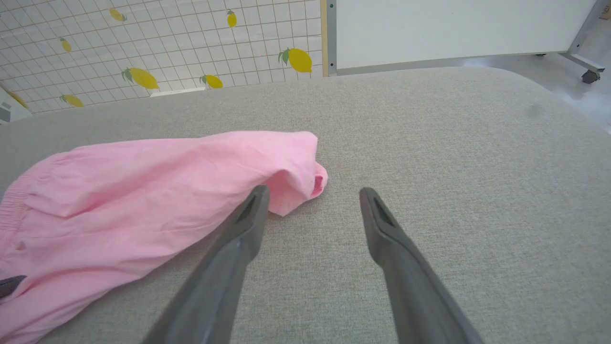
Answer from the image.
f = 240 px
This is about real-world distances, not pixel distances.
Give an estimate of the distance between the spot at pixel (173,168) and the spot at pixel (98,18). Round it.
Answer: 91 cm
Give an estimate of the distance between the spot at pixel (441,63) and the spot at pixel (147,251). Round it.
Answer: 127 cm
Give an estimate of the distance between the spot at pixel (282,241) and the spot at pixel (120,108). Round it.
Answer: 39 cm
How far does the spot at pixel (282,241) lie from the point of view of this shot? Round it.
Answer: 19 cm
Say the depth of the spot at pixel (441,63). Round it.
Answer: 105 cm
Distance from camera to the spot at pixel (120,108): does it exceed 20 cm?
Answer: Yes
